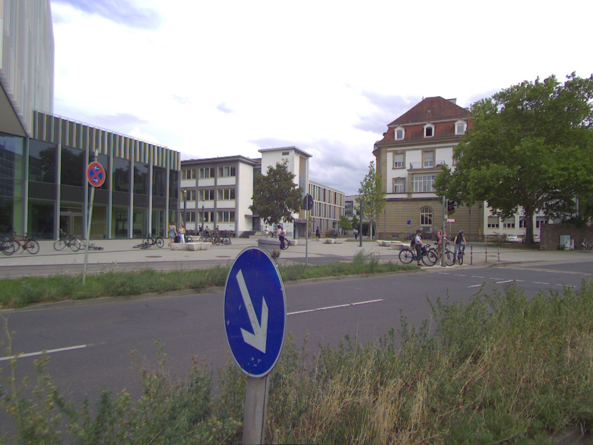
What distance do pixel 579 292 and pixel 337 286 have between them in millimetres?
5519

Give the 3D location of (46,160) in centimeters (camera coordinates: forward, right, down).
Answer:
(2986, -2072, -492)

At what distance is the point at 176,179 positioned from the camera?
5698cm

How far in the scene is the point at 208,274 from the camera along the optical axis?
9.95m

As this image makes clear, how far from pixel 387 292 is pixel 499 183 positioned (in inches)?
1248

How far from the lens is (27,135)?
28.4 metres

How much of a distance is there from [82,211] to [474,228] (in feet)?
156

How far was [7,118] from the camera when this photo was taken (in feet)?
78.9

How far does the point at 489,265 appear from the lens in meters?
17.4

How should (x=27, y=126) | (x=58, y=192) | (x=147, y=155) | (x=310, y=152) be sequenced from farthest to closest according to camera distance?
(x=310, y=152)
(x=147, y=155)
(x=58, y=192)
(x=27, y=126)

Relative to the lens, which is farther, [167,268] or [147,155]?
[147,155]

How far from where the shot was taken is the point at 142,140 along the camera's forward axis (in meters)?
38.8

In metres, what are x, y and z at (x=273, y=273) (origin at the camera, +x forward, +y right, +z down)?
(11.17, -0.70, 1.49)

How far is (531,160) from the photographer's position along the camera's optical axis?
32.2 m

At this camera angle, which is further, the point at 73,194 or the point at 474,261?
the point at 73,194

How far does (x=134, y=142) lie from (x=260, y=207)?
20.8 meters

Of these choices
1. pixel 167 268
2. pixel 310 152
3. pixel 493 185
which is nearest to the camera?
pixel 167 268

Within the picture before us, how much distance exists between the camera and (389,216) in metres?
55.9

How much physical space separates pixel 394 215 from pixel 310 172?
14668 millimetres

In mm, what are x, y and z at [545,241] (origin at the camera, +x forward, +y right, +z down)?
(33324, 22344, 1686)

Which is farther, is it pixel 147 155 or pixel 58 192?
pixel 147 155

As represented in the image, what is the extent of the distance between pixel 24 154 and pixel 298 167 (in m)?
35.8

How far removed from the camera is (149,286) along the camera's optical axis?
8.93 metres
